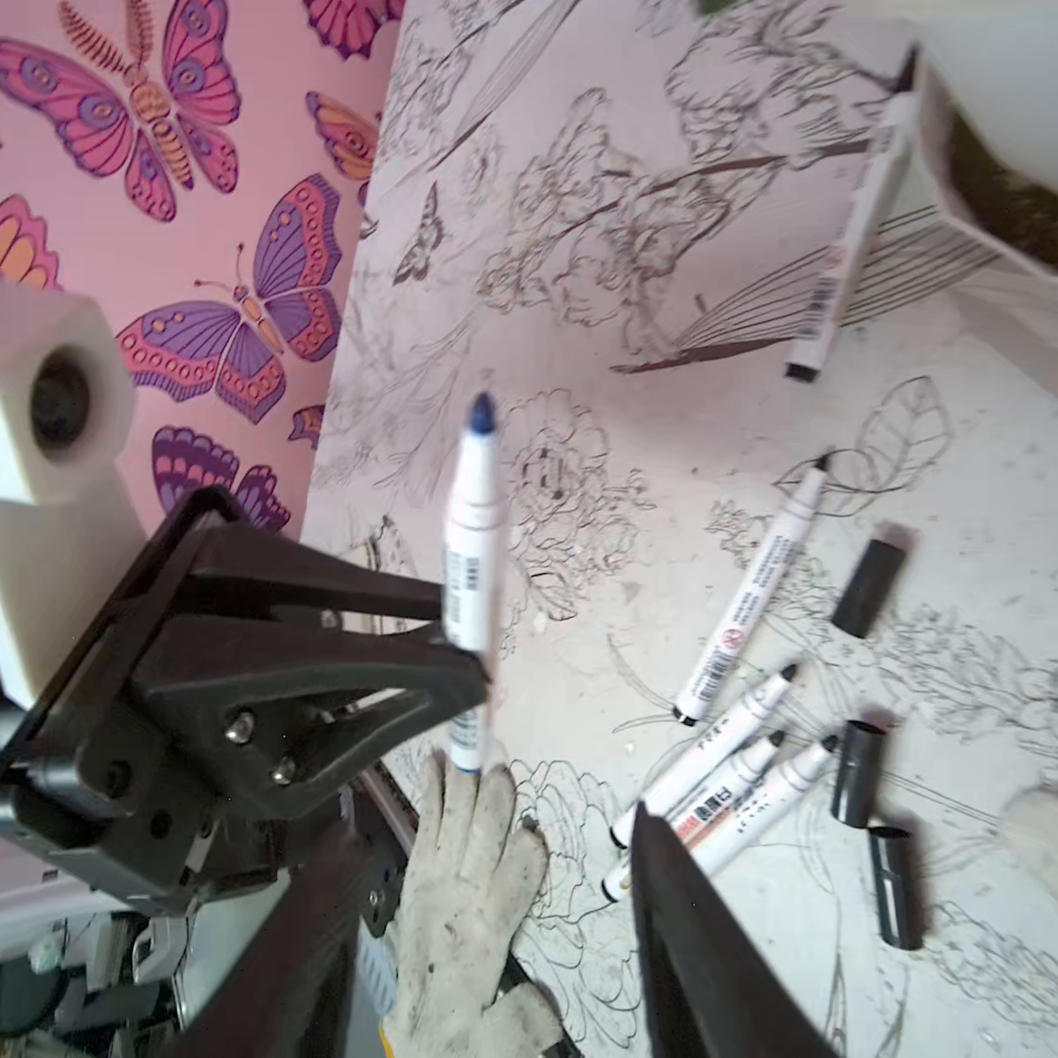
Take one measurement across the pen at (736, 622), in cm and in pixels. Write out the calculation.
Real size ≈ 12.5 cm
Edge pixels: (681, 721), (829, 457)
Size in pixels = √((829 - 681)² + (721 - 457)²) = 303 px
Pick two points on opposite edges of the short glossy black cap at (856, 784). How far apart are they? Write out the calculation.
Real size ≈ 3.6 cm
Edge pixels: (850, 826), (866, 722)
Size in pixels = √((866 - 850)² + (826 - 722)²) = 105 px
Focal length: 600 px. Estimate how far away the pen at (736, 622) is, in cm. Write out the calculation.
Distance = focal length · real size / size in pixels = 600 · 12.5 / 303 = 24.8 cm
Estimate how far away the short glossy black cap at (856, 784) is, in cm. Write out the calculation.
Distance = focal length · real size / size in pixels = 600 · 3.6 / 105 = 20.6 cm
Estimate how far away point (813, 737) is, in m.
0.242
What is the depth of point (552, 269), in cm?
38.7
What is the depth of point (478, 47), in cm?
47.6
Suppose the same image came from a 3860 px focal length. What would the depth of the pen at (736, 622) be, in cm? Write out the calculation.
Distance = focal length · real size / size in pixels = 3860 · 12.5 / 303 = 159.2 cm
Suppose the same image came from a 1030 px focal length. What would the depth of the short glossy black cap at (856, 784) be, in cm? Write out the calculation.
Distance = focal length · real size / size in pixels = 1030 · 3.6 / 105 = 35.3 cm
